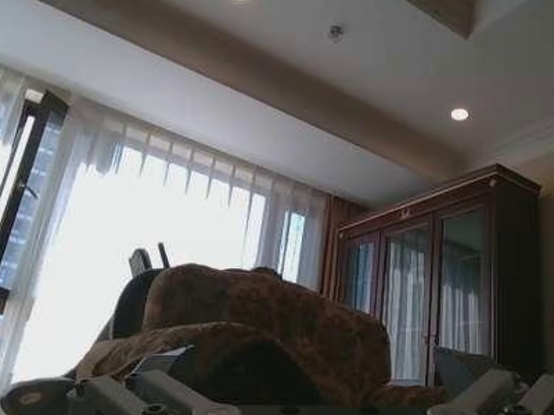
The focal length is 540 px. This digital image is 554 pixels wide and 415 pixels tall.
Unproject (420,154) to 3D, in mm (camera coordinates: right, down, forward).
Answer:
(1064, -394, 4025)

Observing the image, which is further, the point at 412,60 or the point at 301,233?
the point at 301,233

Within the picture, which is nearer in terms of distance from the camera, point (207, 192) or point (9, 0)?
point (9, 0)

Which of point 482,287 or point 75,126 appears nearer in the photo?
point 482,287

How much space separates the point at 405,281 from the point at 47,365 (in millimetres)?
2355

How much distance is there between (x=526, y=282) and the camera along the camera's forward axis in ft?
10.231

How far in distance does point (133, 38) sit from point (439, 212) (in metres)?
2.157

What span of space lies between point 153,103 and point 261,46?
0.869 meters

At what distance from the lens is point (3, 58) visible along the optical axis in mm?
3449

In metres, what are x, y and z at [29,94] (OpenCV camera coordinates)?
(-1.656, -0.755, 3.698)

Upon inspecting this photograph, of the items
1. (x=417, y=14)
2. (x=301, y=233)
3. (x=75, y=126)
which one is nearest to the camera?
(x=417, y=14)

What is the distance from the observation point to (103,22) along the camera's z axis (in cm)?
295.3

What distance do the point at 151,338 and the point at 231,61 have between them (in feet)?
7.884

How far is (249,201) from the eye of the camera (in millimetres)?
4337

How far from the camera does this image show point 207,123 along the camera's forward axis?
381.7 centimetres

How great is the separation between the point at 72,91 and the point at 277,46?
4.805ft

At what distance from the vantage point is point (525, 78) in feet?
10.429

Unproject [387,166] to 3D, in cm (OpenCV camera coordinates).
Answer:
(79.9, -29.4, 393.9)

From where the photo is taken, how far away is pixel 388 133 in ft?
12.772

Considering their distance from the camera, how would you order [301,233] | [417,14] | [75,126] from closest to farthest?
[417,14] → [75,126] → [301,233]

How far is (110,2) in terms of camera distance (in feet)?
9.826

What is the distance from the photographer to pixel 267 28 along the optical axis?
3125 millimetres

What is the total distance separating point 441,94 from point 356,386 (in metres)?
2.168
